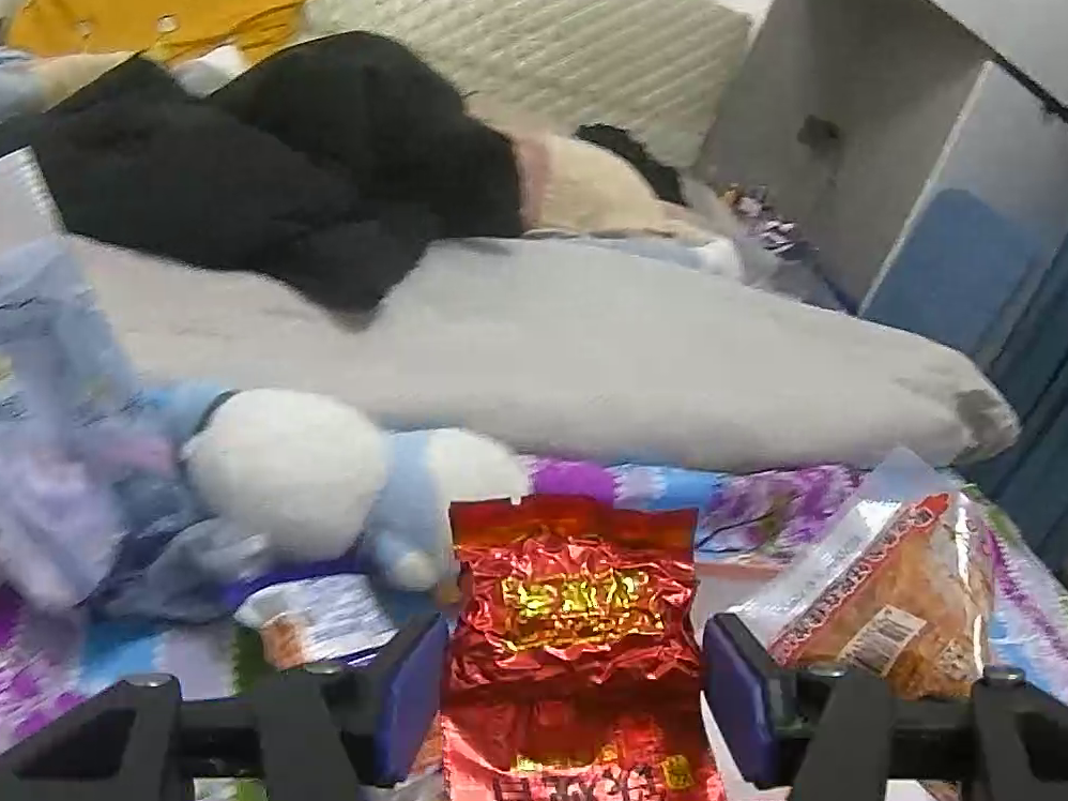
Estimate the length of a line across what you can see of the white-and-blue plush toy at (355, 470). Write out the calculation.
Physical span ~ 9.3 cm
Edge pixels: (334, 557), (368, 419)
Span in pixels = sqrt((368 - 334)**2 + (557 - 419)**2) = 142 px
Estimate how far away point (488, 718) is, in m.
0.139
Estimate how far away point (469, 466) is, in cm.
52.6
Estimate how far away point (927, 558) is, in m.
0.219
